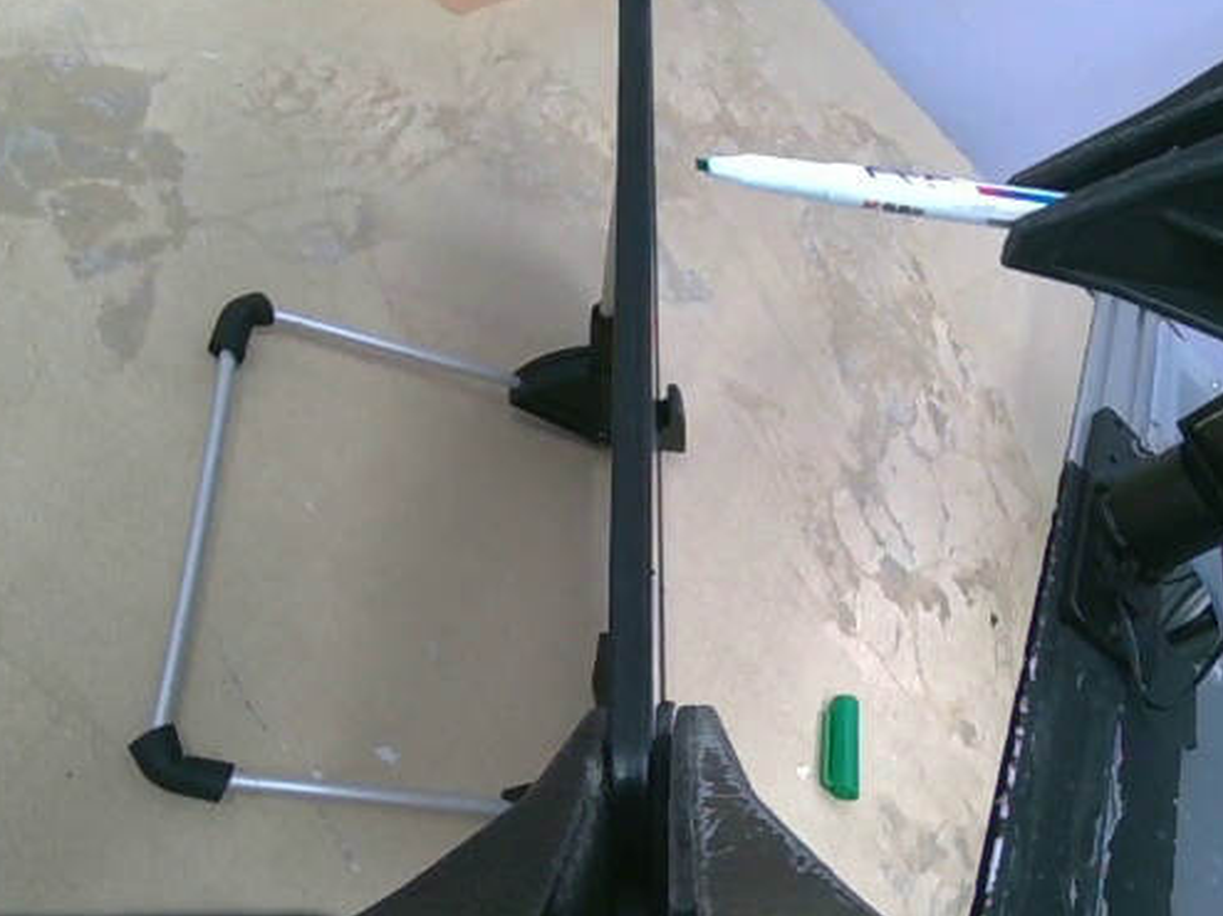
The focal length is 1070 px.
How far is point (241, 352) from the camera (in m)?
0.331
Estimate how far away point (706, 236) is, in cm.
52.0
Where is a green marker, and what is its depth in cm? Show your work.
Pixel: (840, 721)
Opposite edges: (839, 696), (839, 798)
Apparent size = 798 − 696 = 102 px
Physical size ≈ 4.1 cm
Distance from the camera = focal length × physical size / apparent size = 1070 × 4.1 / 102 = 43.0 cm
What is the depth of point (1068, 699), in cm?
53.0
